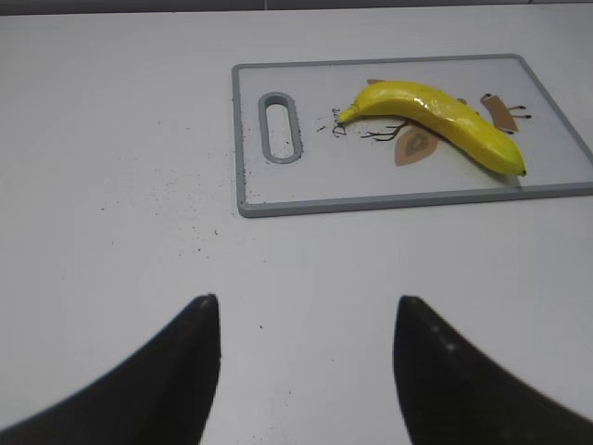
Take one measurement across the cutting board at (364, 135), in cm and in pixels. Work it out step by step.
Actual span: about 35.9 cm
Opposite edges: (235, 141), (572, 128)
Span in the image = sqrt((572 - 235)^2 + (141 - 128)^2) = 337 px
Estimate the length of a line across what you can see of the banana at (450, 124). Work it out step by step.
Actual span: about 16.3 cm
Opposite edges: (357, 96), (515, 145)
Span in the image = sqrt((515 - 357)^2 + (145 - 96)^2) = 165 px
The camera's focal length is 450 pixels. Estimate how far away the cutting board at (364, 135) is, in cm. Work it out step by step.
Distance from the camera = focal length * actual span / span in the image = 450 * 35.9 / 337 = 47.9 cm
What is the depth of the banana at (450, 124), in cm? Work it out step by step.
Distance from the camera = focal length * actual span / span in the image = 450 * 16.3 / 165 = 44.5 cm
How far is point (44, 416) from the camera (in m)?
0.067
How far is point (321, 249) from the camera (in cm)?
39.7
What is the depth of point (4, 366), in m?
0.332
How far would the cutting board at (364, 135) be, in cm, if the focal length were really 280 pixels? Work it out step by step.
Distance from the camera = focal length * actual span / span in the image = 280 * 35.9 / 337 = 29.8 cm
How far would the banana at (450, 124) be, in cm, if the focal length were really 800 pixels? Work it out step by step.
Distance from the camera = focal length * actual span / span in the image = 800 * 16.3 / 165 = 79.0 cm
